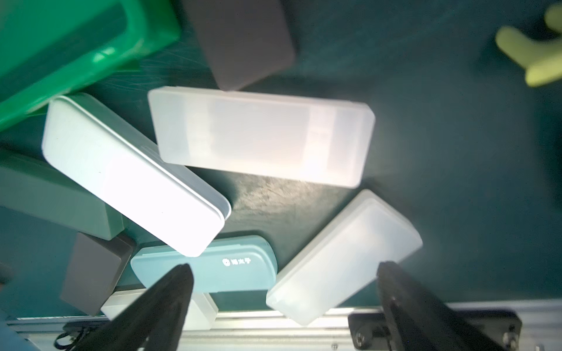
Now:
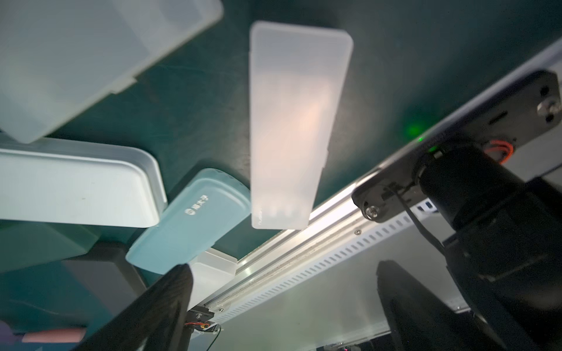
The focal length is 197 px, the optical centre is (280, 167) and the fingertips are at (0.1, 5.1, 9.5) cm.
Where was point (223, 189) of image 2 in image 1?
[264, 261]
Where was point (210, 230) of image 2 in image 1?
[225, 282]
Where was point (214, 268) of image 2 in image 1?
[198, 309]
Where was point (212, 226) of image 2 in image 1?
[230, 280]
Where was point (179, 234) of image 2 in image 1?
[199, 271]
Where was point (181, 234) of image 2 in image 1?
[202, 271]
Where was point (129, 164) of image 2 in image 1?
[218, 212]
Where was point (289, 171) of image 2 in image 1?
[321, 279]
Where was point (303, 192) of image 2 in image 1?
[320, 300]
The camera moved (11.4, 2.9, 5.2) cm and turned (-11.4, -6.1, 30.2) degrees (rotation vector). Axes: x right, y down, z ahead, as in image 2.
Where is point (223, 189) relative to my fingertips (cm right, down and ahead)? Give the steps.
Same point in image 1: (264, 261)
Lens distortion: small
With the camera's turn undone = (264, 261) rotated by (11.4, 6.1, -30.2) degrees = (321, 209)
Parallax in x = 321 - 223 = 98 px
Pixels from centre = 321 - 280 = 41 px
Depth = (focal length * move right - pixels from centre * move ahead) / parallax = (197 * 11.4 - 41 * 5.2) / 98 = (2245.8 - 213.2) / 98 = 2032.6 / 98 = 20.7 cm
Right of the camera = (x - centre x) * depth / focal length = (223 - 280) * 20.7 / 197 = -6.0 cm
Down from the camera = (y - centre y) * depth / focal length = (189 - 167) * 20.7 / 197 = 2.3 cm
From the fingertips = (right, down, depth) - fingertips = (-6.0, 2.3, 20.7) - (0.1, 5.1, 9.5) = (-6.1, -2.8, 11.2) cm
Between the fingers? no
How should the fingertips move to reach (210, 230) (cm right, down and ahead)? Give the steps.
Same point in image 1: (225, 282)
Lens distortion: small
With the camera's turn undone = (225, 282) rotated by (11.4, 6.1, -30.2) degrees = (299, 240)
Parallax in x = 299 - 210 = 89 px
Pixels from centre = 299 - 280 = 19 px
Depth = (focal length * move right - pixels from centre * move ahead) / parallax = (197 * 11.4 - 19 * 5.2) / 89 = (2245.8 - 98.8) / 89 = 2147 / 89 = 24.1 cm
Right of the camera ~ -8.7 cm
Down from the camera ~ 7.2 cm
From the fingertips = (right, down, depth) - fingertips = (-8.7, 7.2, 24.1) - (0.1, 5.1, 9.5) = (-8.8, 2.1, 14.6) cm
Between the fingers? no
